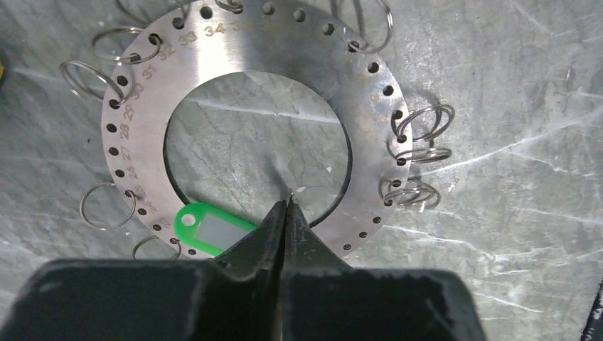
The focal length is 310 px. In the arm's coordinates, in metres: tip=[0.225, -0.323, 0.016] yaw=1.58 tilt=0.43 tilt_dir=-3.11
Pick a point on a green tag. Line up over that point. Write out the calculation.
Green tag: pixel (207, 229)
Spot straight below the gripper: (288, 202)
Error right in the image ≈ -0.039 m
Error up in the image ≈ -0.009 m
Image right, in the arm's axes = (cos(yaw), sin(yaw)) = (cos(1.58), sin(1.58)) = (-0.009, 1.000)
Image up, in the arm's axes = (-sin(yaw), cos(yaw)) = (-1.000, -0.009)
Move = error right × image right + error up × image up = -0.039 × (-0.009, 1.000) + (-0.009) × (-1.000, -0.009) = (0.009, -0.039) m
Target = tip + move = (0.225, -0.323) + (0.009, -0.039) = (0.234, -0.362) m
Length of the move = √(0.009² + (-0.039)²) = 0.040 m
Already lined up (within 0.02 m)? 0.040 ≥ 0.02, so no
